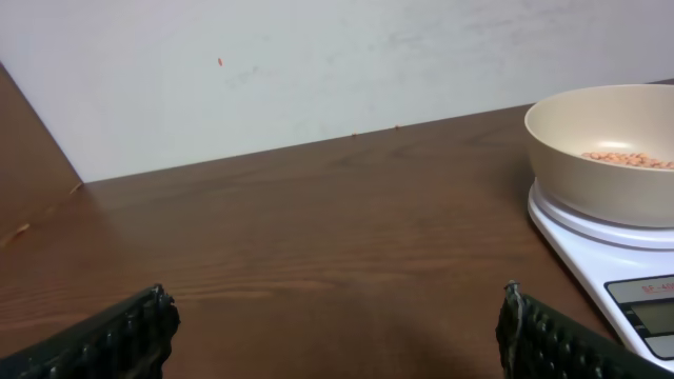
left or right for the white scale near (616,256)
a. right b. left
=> a
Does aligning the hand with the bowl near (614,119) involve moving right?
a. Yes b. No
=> a
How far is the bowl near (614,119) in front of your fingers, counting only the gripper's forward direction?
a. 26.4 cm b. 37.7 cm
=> a
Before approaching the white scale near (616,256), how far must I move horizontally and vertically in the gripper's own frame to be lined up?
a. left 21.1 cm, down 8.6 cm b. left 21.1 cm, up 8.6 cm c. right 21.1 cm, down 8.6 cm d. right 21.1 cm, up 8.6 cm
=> c
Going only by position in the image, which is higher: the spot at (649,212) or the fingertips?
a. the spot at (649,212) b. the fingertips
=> a
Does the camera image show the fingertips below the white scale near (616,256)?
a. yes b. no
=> a
